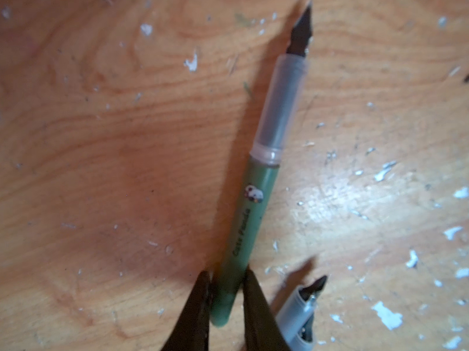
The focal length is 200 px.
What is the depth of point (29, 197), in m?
0.089
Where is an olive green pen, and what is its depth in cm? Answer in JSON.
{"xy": [291, 67], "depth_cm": 6.3}
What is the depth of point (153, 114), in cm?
7.5
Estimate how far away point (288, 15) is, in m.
0.063
